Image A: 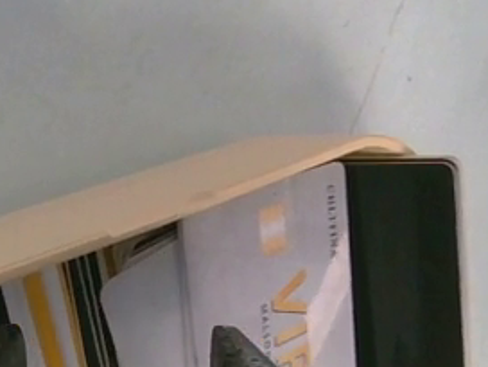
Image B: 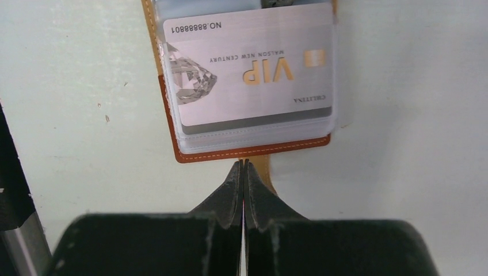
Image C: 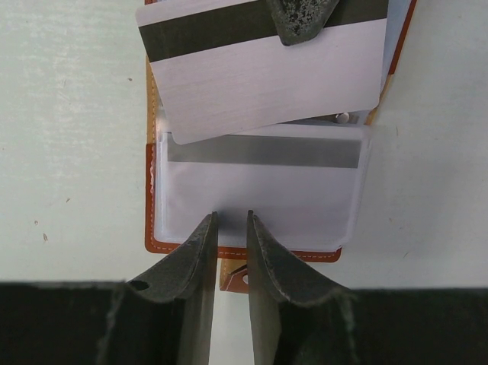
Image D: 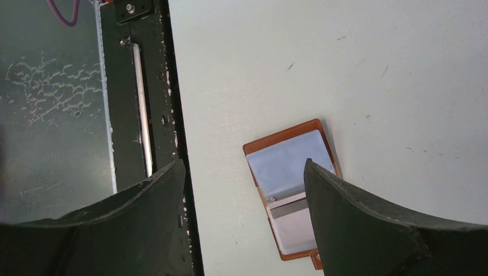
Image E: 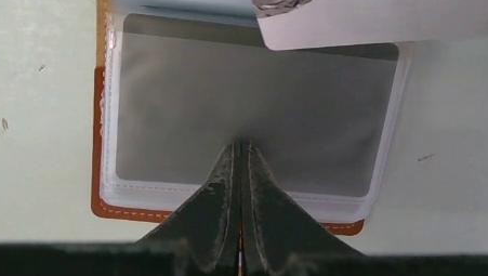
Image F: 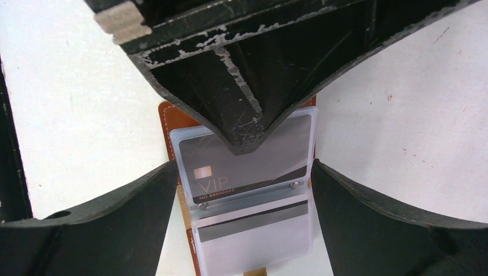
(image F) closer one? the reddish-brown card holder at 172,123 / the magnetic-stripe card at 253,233 The reddish-brown card holder
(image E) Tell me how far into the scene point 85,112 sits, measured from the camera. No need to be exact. 16 cm
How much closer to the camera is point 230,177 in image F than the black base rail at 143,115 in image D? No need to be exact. 22 cm
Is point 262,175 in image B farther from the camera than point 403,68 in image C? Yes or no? Yes
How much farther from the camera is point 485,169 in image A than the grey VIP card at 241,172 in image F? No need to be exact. 15 cm
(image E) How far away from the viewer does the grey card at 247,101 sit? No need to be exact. 15 cm
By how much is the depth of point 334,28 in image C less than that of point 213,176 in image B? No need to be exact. 5 cm
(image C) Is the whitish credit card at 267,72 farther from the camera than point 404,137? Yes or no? No
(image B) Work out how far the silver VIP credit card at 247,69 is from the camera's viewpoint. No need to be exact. 13 cm
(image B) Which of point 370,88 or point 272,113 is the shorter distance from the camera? Point 272,113
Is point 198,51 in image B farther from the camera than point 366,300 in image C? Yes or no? Yes
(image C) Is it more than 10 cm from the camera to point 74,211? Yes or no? Yes
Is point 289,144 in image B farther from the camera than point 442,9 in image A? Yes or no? No
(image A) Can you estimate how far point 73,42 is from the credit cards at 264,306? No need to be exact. 8 cm
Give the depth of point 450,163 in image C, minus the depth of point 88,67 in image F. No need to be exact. 4 cm
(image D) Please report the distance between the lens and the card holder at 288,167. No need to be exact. 31 cm
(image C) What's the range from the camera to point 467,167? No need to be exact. 17 cm
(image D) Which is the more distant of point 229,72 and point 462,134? Point 229,72
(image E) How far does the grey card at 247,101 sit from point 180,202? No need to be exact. 4 cm
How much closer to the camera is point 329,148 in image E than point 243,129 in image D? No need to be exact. 19 cm
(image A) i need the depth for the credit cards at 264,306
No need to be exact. 18 cm
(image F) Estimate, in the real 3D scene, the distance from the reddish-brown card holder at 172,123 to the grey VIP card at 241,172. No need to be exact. 6 cm
